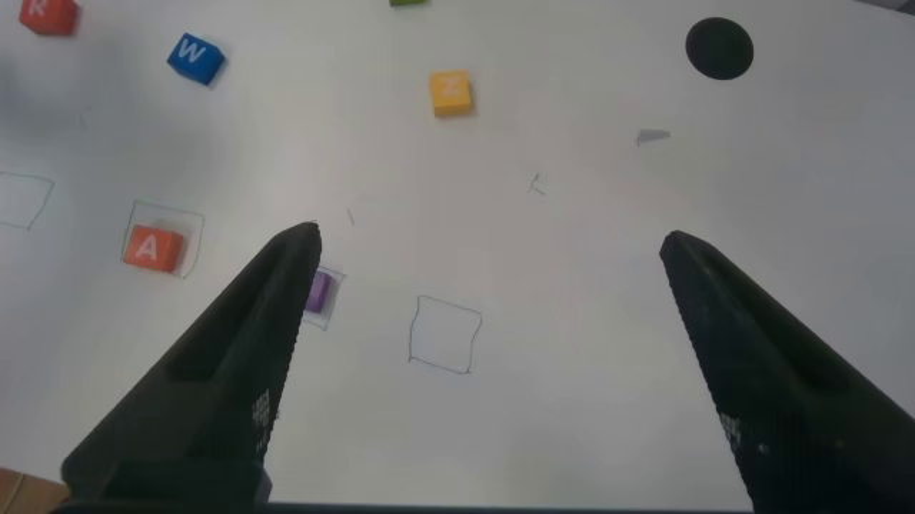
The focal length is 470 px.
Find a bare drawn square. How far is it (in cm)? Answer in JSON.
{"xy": [446, 326], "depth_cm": 34.9}
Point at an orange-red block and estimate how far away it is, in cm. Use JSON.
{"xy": [153, 243], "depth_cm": 33.7}
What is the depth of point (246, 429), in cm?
8.9
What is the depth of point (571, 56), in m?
0.388
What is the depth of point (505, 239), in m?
0.361
